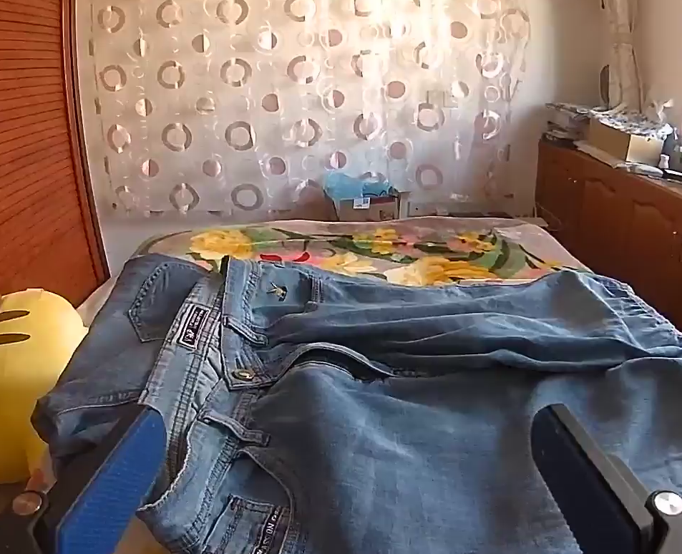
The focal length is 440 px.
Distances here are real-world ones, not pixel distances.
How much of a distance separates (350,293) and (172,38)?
1.87 metres

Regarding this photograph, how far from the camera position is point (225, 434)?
0.31 m

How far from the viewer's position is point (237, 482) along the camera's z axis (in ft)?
0.92

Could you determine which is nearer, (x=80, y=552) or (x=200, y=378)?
(x=80, y=552)

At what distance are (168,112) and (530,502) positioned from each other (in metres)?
2.13

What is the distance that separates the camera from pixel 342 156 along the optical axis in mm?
2079

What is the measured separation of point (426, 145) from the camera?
6.815 feet

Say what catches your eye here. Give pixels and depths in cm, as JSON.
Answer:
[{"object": "wooden cabinet", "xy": [675, 243], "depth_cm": 124.9}, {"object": "cardboard box", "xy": [366, 202], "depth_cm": 196.3}, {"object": "yellow plush toy", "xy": [1, 381], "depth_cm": 44.6}]

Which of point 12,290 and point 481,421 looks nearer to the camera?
point 481,421

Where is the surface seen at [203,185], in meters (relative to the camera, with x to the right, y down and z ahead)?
(-0.668, -0.446, 2.064)

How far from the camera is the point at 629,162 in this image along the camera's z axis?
151.1 centimetres

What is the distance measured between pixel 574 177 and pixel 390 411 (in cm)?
194.2

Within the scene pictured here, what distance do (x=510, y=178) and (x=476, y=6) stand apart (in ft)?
2.99

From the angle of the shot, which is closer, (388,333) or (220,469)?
(220,469)

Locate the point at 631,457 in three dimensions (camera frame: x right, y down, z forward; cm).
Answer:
(22.5, 13.8, 26.8)

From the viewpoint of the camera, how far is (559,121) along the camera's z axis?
1.96 meters

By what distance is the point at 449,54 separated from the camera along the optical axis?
1.89 m

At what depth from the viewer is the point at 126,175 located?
6.589 feet
